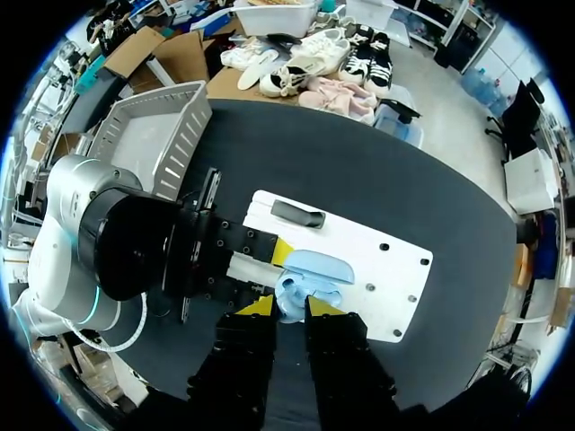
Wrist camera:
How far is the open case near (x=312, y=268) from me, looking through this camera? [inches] 4.4
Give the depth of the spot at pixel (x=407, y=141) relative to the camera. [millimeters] 861
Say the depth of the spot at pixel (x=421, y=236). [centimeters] 25.6
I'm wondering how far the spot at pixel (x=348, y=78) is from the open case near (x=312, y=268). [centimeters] 72.2
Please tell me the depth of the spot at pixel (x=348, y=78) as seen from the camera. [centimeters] 51.8
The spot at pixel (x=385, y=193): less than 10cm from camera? No
